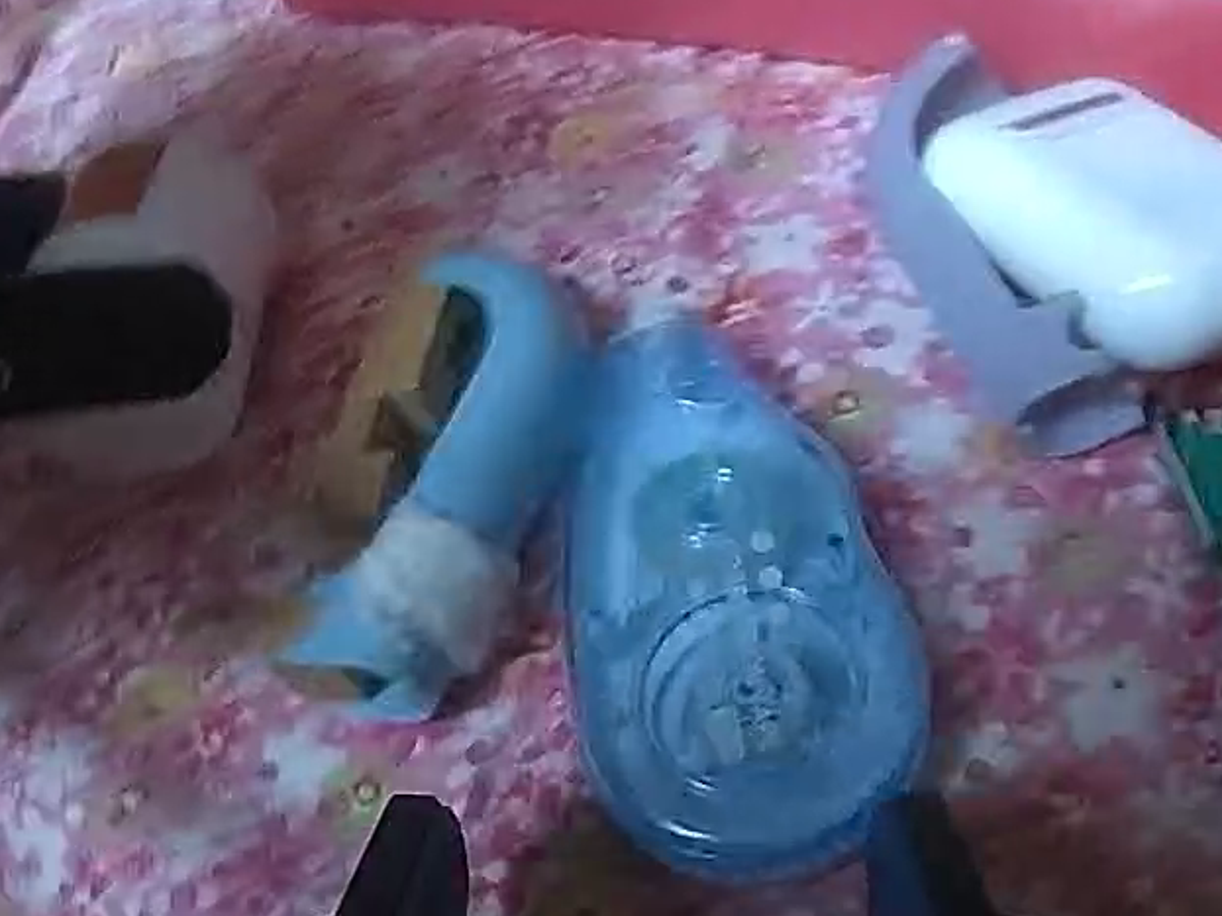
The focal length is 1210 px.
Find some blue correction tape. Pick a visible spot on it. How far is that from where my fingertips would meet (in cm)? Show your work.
Where the fingertips would meet: pixel (683, 849), depth ≈ 12.9 cm
Blue correction tape: pixel (752, 689), depth ≈ 13.0 cm
Ahead = object depth - fingertip depth = 13.0 - 12.9 = 0.1 cm
Right of the fingertips ≈ 0.7 cm
Down from the fingertips ≈ -1.8 cm
Straight-line distance = sqrt(ahead^2 + right^2 + down^2) = sqrt(0.1^2 + 0.7^2 + (-1.8)^2) = 1.9 cm
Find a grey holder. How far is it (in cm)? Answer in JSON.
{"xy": [1068, 397], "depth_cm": 14.5}
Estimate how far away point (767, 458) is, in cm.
15.0
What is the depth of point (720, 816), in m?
0.122
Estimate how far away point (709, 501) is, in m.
0.146
